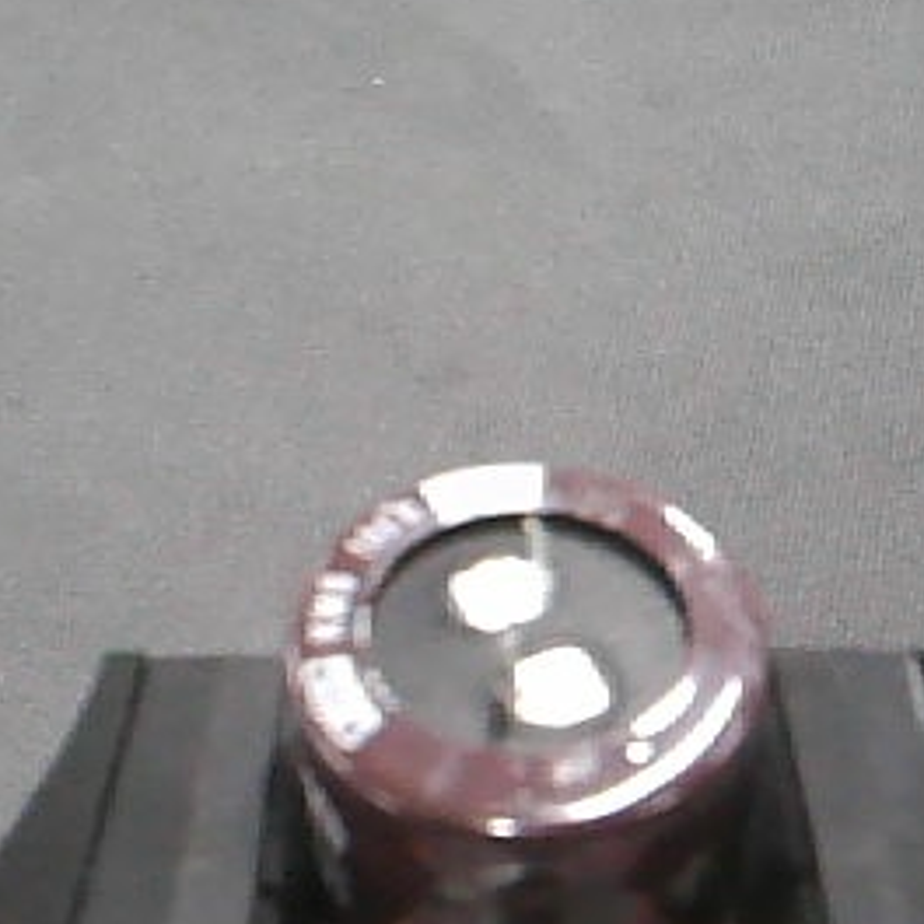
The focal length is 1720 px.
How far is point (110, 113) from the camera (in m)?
0.613
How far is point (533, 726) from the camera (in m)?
0.102
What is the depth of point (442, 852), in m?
0.098
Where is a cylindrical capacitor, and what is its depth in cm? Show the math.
Position in the image: (530, 656)
Edge pixels: (316, 822), (733, 822)
Size in pixels = 733 - 316 = 417 px
True size ≈ 2.4 cm
Depth = focal length · true size / size in pixels = 1720 · 2.4 / 417 = 9.9 cm
